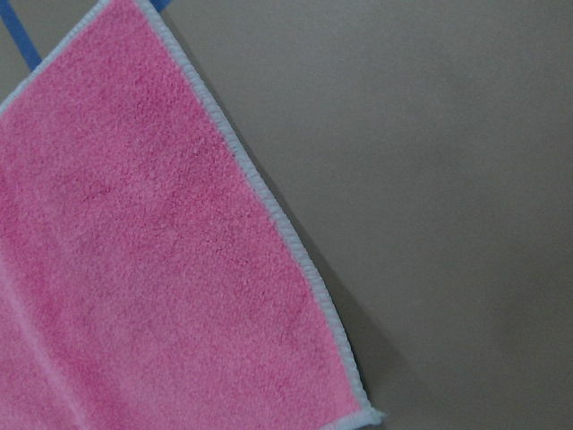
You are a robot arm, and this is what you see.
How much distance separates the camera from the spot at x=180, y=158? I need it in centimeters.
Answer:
Approx. 21.0 centimeters.
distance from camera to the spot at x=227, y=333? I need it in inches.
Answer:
Approx. 7.9 inches.
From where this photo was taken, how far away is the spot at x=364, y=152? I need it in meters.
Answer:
Approx. 0.183 meters.
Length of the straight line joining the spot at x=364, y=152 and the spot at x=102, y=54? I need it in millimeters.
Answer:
Approx. 155 millimeters.
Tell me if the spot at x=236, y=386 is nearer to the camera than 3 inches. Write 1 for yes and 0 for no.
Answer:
0
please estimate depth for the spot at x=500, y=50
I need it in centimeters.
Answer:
Approx. 16.6 centimeters.
